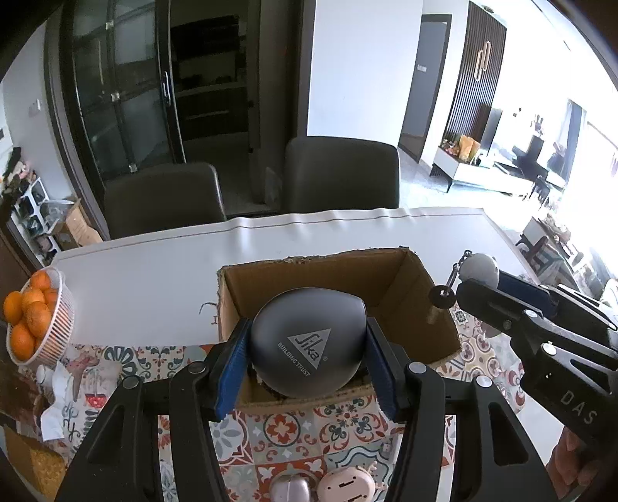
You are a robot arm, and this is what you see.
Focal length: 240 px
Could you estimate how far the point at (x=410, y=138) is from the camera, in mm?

3056

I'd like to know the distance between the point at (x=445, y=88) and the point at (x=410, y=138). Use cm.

134.6

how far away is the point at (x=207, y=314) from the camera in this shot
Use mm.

373

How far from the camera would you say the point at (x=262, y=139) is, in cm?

134.1

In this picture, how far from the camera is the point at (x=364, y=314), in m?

0.108

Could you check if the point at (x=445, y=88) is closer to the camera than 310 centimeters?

Yes.

